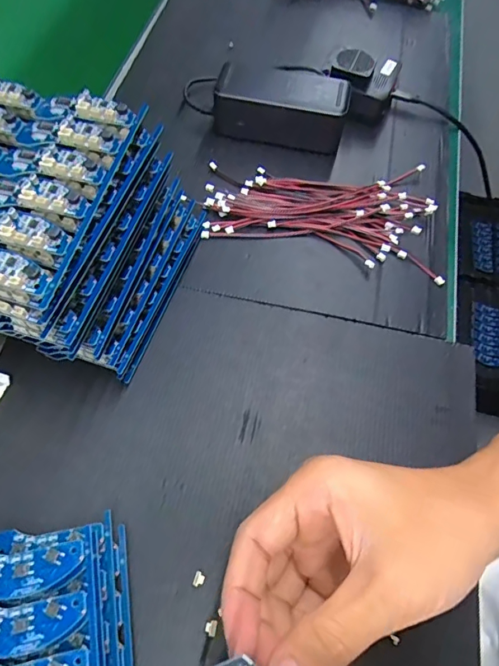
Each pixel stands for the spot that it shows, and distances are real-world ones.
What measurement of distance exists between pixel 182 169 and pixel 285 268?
0.509 feet

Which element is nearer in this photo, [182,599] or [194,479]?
[182,599]

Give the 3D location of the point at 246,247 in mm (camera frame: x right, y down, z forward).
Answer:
(-2, -76, 399)

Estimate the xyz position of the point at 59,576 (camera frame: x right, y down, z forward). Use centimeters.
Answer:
(-10.5, 13.4, 24.8)

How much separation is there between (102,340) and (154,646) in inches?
7.24

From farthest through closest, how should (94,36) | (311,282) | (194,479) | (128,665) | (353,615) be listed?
(94,36) → (311,282) → (194,479) → (128,665) → (353,615)

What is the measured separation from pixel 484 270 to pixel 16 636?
114.1 centimetres

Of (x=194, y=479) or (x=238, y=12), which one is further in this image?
(x=238, y=12)

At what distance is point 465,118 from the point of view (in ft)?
6.26

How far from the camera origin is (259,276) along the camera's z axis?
15.00 inches

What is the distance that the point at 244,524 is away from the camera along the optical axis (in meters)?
0.19

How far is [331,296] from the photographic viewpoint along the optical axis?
373mm

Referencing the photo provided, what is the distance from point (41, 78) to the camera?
0.96m

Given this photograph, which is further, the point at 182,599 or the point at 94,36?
the point at 94,36

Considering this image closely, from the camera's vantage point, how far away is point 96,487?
29.9 centimetres

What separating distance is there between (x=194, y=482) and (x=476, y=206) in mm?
1132

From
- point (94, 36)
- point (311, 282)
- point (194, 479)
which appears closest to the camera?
point (194, 479)

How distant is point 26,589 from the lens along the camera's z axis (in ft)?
0.80

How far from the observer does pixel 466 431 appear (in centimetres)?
32.1

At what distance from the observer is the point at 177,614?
0.885 feet

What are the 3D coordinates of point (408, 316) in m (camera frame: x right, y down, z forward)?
(0.132, -0.014, 0.372)

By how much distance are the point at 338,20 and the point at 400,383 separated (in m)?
0.47

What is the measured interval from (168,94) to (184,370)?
311 millimetres
